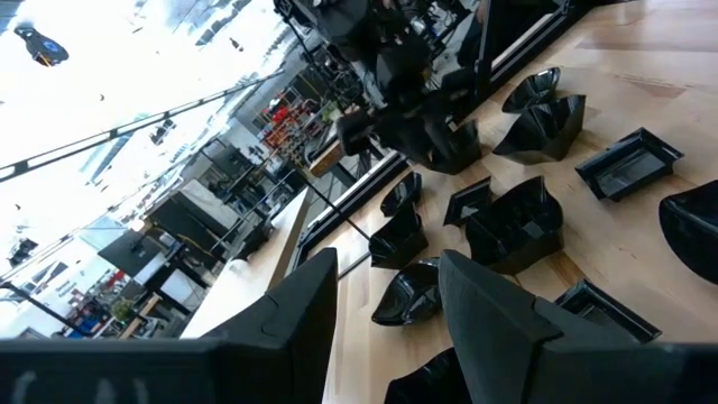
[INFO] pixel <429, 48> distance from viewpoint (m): 0.41
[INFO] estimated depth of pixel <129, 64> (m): 4.09
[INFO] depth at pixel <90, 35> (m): 3.83
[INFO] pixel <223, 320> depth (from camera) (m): 0.38
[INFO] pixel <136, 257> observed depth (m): 3.63
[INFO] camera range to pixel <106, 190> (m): 4.15
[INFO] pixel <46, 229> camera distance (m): 3.78
